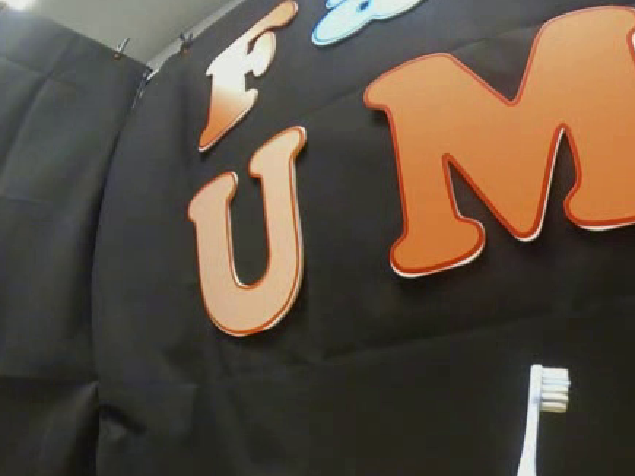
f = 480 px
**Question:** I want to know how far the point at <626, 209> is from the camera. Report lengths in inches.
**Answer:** Around 14.8 inches.

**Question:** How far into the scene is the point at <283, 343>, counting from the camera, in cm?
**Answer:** I'd say 65.9 centimeters.

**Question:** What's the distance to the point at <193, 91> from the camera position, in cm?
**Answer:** It's about 99.6 centimeters away.

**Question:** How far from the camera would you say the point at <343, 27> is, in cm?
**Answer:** 70.0 centimeters from the camera.

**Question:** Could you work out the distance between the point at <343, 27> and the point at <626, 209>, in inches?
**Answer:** They're about 21.8 inches apart.

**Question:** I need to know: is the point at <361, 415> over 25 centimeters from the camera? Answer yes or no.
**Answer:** Yes

